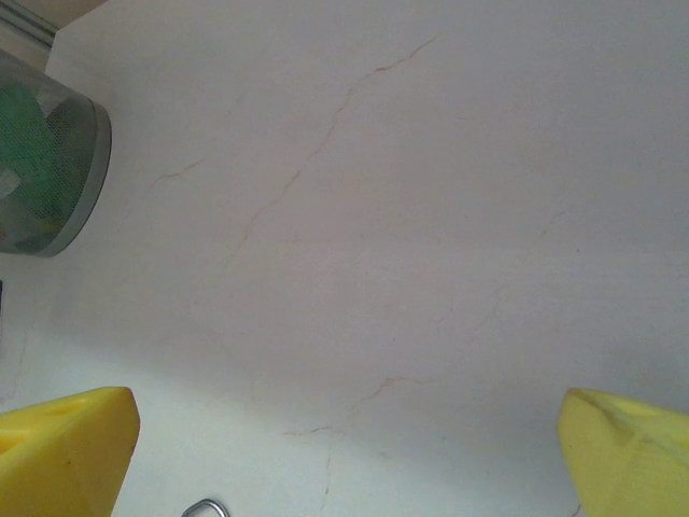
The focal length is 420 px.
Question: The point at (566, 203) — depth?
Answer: Approximately 21.1 cm.

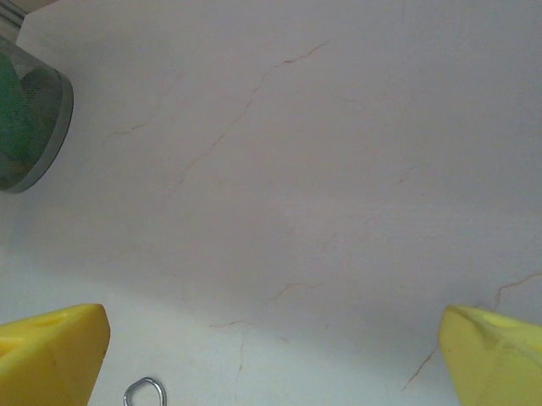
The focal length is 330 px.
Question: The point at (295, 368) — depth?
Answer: Approximately 24.5 cm.

